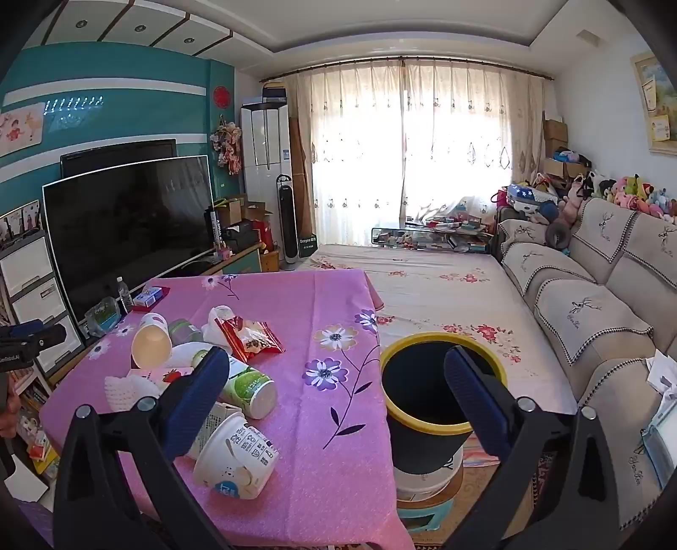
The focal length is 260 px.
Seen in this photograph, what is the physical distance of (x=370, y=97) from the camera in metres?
2.35

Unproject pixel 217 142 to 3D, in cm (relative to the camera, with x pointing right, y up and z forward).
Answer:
(-116.5, 131.3, 211.1)

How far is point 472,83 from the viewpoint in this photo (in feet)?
6.26

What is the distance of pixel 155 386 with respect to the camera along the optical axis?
236 millimetres

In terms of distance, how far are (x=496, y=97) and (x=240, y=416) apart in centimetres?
320.4

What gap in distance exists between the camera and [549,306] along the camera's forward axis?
1.02m

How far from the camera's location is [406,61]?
202.7cm

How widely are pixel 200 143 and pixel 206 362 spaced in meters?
2.66

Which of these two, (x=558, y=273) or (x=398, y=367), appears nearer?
(x=398, y=367)

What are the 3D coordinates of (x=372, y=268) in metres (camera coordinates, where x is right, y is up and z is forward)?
(0.292, 0.065, 2.089)

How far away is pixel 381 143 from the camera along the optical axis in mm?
2564

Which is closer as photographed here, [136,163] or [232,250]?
[136,163]

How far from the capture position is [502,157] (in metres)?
2.17

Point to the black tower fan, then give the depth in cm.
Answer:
(287,218), 256.1 cm

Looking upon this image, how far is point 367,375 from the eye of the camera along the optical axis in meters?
0.34

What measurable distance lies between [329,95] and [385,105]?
656 millimetres

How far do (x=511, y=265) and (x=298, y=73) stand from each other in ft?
10.01

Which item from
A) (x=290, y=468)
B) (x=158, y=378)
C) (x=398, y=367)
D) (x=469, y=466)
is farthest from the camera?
(x=469, y=466)
